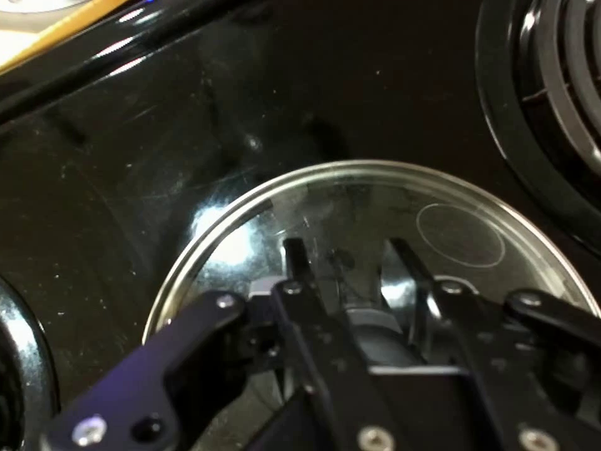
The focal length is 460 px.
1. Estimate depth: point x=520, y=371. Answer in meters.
About 0.089m.
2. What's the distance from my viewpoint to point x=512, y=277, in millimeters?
Depth: 196mm.
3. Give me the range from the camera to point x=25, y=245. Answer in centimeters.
Approximately 22.3cm.
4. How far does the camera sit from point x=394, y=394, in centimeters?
Estimated at 8.8cm.
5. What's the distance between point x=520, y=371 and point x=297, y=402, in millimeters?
The distance is about 42mm.
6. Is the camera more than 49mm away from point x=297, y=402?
Yes
